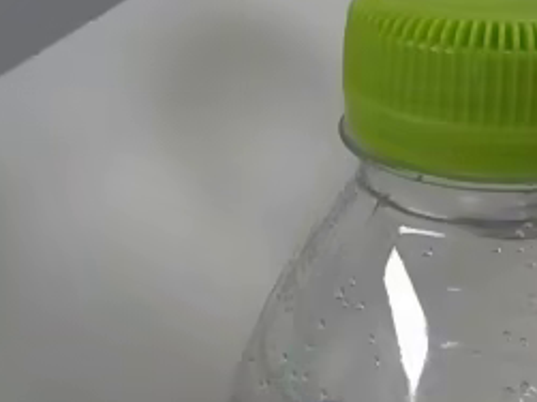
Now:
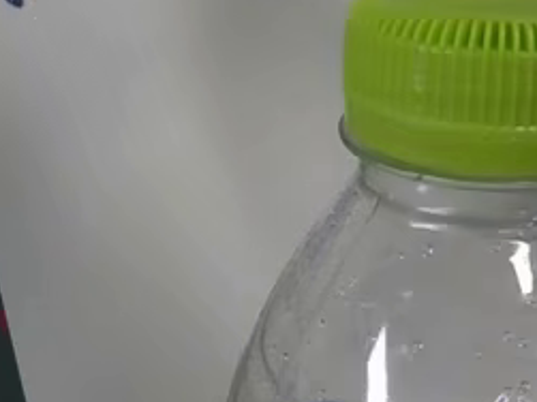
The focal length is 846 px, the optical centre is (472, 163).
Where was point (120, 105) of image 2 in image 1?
[86, 164]
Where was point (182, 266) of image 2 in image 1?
[151, 267]
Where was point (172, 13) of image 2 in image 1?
[137, 92]
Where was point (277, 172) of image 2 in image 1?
[244, 178]
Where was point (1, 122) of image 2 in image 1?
out of view
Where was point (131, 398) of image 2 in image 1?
[96, 387]
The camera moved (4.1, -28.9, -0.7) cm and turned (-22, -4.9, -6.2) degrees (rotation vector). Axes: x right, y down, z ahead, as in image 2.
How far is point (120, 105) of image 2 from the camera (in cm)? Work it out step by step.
Same point in image 1: (86, 164)
Lens distortion: small
With the camera's turn undone = (86, 164) rotated by (22, 4.9, 6.2) degrees = (163, -213)
Shift in y = -213 - 105 = -318 px
Pixels from centre = -213 - 163 = -376 px
Depth = (focal length * move down - pixels from centre * move ahead) / shift = (846 * (-28.9) - (-376) * (-0.7)) / (-318) = (-24449.4 - 263.2) / (-318) = -24712.6 / (-318) = 77.7 cm
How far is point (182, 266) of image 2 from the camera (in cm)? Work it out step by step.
Same point in image 1: (151, 267)
Lens distortion: small
With the camera's turn undone = (151, 267) rotated by (22, 4.9, 6.2) degrees = (231, -94)
Shift in y = -94 - 266 = -360 px
Pixels from centre = -94 - 163 = -257 px
Depth = (focal length * move down - pixels from centre * move ahead) / shift = (846 * (-28.9) - (-257) * (-0.7)) / (-360) = (-24449.4 - 179.9) / (-360) = -24629.3 / (-360) = 68.4 cm
